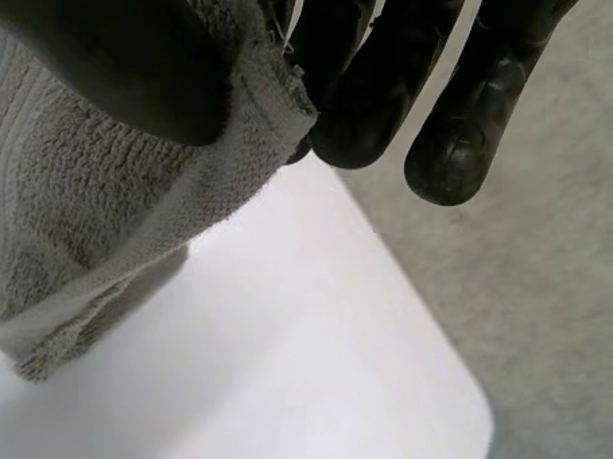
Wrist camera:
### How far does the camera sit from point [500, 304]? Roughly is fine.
Close to 67 centimeters.

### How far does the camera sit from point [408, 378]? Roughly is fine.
Close to 58 centimeters.

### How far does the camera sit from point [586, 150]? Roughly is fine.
Close to 58 centimeters.

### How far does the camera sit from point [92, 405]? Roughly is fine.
Close to 31 centimeters.

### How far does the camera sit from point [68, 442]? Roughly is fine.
Close to 29 centimeters.

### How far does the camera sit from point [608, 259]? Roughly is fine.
Close to 60 centimeters.

